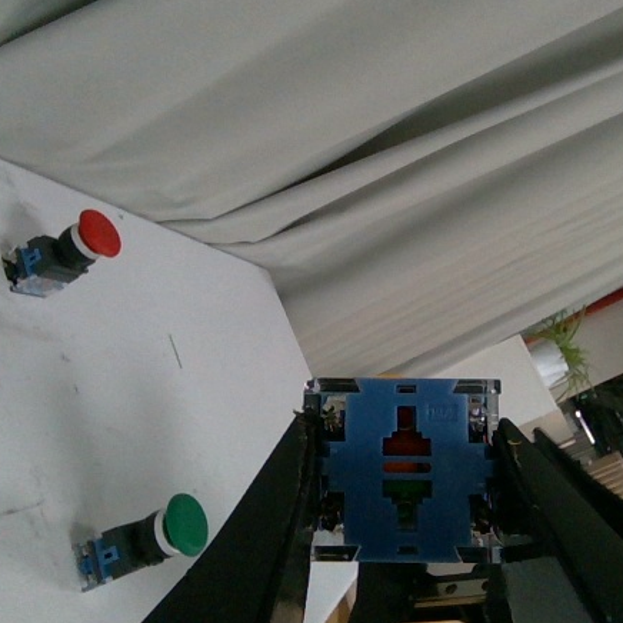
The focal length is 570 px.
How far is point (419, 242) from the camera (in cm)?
93.9
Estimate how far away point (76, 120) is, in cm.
43.8
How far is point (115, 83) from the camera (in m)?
0.41
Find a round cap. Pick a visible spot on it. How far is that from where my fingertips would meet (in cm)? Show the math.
Where the fingertips would meet: pixel (394, 417), depth ≈ 10.2 cm
Round cap: pixel (183, 520), depth ≈ 36.2 cm
Forward = object depth - fingertip depth = 36.2 - 10.2 = 26.0 cm
Right of the fingertips ≈ -11.1 cm
Down from the fingertips ≈ 12.1 cm
Straight-line distance = √(forward² + right² + down²) = √(26.0² + (-11.1)² + 12.1²) = 30.8 cm
